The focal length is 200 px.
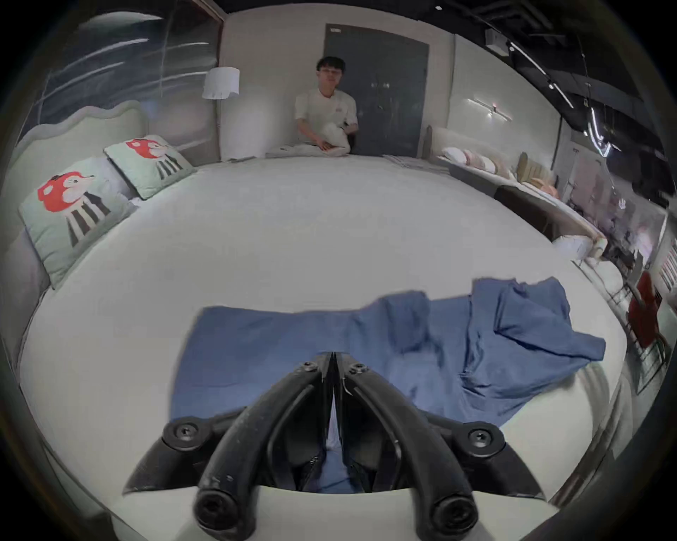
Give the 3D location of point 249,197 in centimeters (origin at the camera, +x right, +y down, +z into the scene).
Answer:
(-21.7, -17.5, 43.4)

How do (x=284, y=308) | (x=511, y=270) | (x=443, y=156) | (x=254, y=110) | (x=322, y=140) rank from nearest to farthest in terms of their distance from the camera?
(x=284, y=308), (x=511, y=270), (x=322, y=140), (x=254, y=110), (x=443, y=156)

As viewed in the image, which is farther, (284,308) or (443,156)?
(443,156)

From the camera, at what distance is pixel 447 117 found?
2.122 m

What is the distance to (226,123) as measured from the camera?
1.804 metres

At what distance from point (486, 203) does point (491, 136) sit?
3335 mm

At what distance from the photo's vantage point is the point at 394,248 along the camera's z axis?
11.16 inches

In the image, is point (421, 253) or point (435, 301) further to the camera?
point (421, 253)

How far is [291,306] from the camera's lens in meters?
0.191

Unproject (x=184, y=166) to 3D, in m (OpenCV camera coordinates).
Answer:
(-0.791, -0.536, 0.736)

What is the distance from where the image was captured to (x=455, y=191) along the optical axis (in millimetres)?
634

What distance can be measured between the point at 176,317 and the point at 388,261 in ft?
0.866

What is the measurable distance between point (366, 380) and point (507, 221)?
0.661 meters

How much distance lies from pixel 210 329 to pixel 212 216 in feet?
0.967

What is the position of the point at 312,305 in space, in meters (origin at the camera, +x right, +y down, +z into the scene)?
(-0.026, 0.035, 0.193)

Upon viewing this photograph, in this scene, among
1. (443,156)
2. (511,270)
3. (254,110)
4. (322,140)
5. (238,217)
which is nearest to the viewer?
(511,270)

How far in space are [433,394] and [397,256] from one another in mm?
180

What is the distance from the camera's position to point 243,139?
198.9 centimetres

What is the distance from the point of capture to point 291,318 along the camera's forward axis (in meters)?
0.179

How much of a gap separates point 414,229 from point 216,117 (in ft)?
9.213

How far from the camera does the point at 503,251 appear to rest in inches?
12.28

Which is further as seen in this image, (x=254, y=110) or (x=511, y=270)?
(x=254, y=110)

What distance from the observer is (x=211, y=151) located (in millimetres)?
1795
